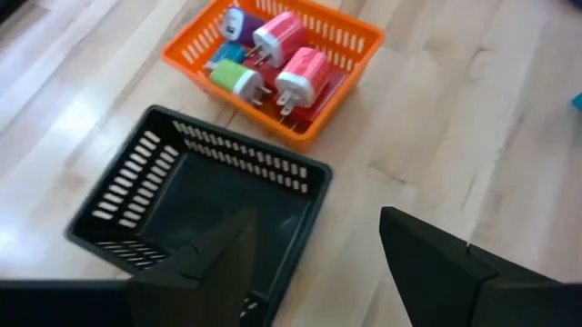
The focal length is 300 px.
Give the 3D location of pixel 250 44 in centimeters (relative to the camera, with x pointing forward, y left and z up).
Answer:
(26.8, 3.9, 11.2)

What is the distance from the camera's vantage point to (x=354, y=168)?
24.6 centimetres

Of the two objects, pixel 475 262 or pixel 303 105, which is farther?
pixel 303 105

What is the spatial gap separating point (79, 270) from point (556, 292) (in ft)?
0.994

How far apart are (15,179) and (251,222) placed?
1.052ft

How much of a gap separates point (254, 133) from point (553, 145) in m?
0.247

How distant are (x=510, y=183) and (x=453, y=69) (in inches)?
4.47

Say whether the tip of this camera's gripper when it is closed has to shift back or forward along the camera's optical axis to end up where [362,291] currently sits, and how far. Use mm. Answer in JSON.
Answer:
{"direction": "forward", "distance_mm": 101}

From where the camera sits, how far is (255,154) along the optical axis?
0.220 m

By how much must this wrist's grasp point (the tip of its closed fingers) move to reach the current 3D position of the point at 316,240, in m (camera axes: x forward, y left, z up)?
(0.118, -0.008, -0.038)

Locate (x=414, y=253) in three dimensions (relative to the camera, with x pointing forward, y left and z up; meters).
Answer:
(0.082, -0.034, -0.024)

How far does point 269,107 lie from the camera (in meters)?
0.256

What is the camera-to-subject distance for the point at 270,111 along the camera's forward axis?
0.256m

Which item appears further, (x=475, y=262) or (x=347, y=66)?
(x=347, y=66)

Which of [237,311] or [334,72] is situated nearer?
[237,311]

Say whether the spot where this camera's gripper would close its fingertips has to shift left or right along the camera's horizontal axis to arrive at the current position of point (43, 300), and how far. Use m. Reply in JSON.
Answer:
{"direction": "left", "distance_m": 0.040}

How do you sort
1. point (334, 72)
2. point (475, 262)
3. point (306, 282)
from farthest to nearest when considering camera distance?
point (334, 72) > point (306, 282) > point (475, 262)

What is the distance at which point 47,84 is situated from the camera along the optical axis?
1.072 feet

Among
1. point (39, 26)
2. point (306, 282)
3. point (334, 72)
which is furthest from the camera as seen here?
point (39, 26)

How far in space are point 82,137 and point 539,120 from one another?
420mm

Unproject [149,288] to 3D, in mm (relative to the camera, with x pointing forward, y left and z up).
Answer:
(41, 20, -17)

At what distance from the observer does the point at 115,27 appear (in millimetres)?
348

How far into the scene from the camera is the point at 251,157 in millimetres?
225

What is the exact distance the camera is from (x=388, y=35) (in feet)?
0.964

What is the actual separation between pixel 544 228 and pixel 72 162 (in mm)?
407

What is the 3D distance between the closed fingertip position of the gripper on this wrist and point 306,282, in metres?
0.127

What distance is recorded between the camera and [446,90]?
0.263 meters
